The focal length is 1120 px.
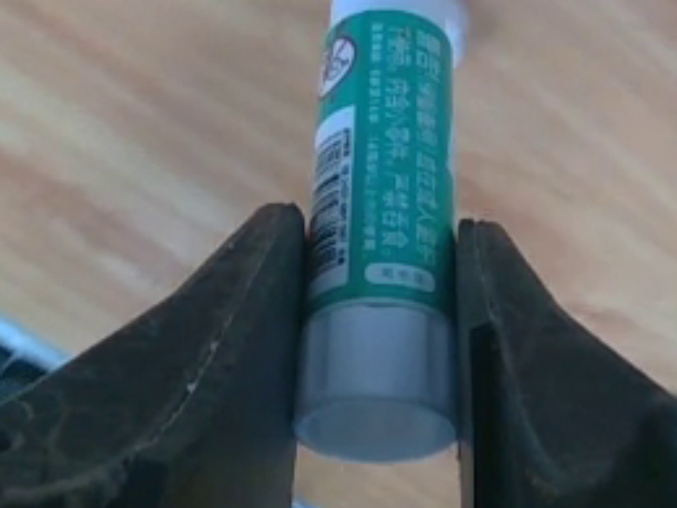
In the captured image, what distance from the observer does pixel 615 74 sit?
0.327m

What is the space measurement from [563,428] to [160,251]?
0.336 meters

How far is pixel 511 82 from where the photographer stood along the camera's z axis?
0.336m

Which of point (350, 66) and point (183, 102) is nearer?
point (350, 66)

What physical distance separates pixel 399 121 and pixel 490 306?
43 millimetres

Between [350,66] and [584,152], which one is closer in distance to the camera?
[350,66]

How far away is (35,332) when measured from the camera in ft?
1.451

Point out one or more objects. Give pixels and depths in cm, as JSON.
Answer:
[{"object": "uncapped green glue stick", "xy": [384, 136], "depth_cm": 14.4}]

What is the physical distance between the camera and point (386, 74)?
15.0cm

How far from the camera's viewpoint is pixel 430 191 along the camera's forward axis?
0.142 m

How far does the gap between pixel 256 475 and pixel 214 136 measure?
0.267m

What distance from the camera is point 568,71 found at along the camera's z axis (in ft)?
1.083

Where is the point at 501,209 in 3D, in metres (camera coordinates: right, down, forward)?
(0.054, -0.015, 0.365)

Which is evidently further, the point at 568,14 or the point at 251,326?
the point at 568,14

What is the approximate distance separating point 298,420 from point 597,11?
221mm

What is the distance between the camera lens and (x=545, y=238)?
14.52 inches

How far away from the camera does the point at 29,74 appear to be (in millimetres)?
370

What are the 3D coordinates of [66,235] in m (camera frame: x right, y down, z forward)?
(-0.096, -0.008, 0.410)
